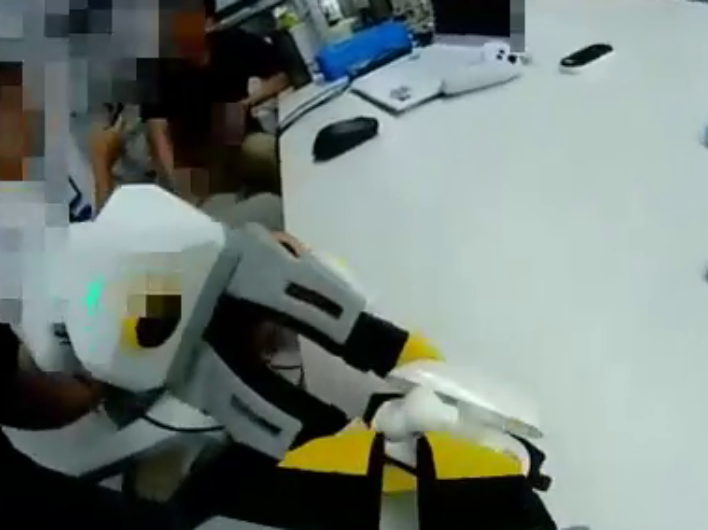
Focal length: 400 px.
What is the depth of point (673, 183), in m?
0.255
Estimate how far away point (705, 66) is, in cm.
39.3
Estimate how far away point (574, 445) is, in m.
0.153
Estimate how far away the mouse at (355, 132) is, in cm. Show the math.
Actual span ≈ 9.2 cm
Edges: (314, 146), (378, 125)
Span in the image = √((378 - 314)² + (146 - 125)²) = 67 px
Distance from the camera = focal length · actual span / span in the image = 400 · 9.2 / 67 = 54.9 cm
